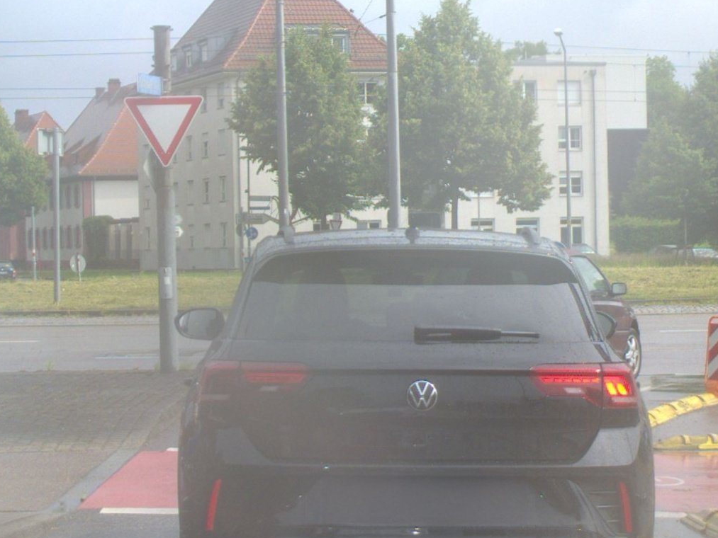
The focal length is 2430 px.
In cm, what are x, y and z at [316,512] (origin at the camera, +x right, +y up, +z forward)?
(-15, -83, 835)

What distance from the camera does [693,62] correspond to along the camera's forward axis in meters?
11.4

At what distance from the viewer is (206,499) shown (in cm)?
840

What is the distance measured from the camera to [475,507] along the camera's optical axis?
27.6 ft

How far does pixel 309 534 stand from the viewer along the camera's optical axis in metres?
8.35

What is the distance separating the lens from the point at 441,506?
333 inches

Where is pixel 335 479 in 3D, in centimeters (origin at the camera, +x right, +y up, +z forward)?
(-8, -73, 845)

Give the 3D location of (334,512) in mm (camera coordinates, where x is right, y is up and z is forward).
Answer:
(-86, -835, 8363)

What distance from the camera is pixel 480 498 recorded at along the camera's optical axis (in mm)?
8366

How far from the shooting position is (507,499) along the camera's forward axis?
27.2 feet

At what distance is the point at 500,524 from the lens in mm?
8284

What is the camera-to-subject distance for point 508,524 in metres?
8.48
